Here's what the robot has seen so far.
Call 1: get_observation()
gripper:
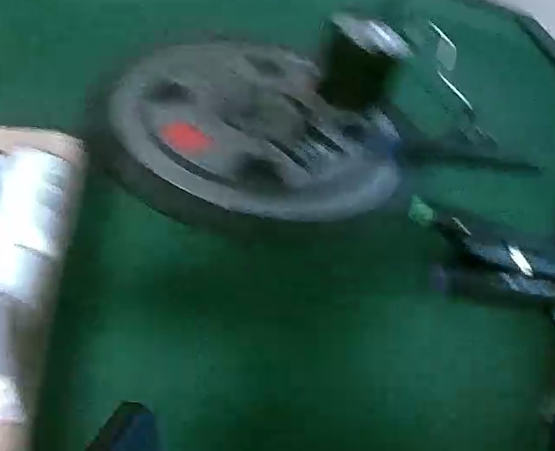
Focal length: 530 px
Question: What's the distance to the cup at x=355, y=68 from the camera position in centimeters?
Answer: 32.5 centimetres

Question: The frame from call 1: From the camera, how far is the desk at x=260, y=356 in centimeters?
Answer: 20.9 centimetres

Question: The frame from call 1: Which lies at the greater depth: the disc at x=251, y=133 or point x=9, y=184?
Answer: The disc at x=251, y=133

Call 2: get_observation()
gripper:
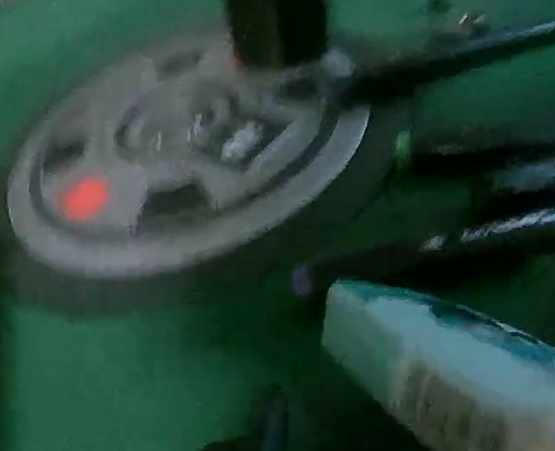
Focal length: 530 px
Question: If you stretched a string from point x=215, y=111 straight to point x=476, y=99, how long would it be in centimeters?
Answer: 12.5 centimetres

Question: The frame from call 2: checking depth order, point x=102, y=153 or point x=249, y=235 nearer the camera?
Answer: Point x=249, y=235

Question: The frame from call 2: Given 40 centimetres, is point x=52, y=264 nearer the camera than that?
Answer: Yes

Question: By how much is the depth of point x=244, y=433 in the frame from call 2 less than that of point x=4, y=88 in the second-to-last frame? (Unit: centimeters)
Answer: 15.4 centimetres

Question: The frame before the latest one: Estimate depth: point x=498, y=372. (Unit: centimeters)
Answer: 22.8 centimetres

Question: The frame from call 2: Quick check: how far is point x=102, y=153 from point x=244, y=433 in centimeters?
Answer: 16.3 centimetres

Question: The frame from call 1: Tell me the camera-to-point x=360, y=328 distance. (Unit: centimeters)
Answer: 23.0 centimetres

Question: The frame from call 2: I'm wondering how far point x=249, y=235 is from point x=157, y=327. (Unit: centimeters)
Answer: 4.8 centimetres

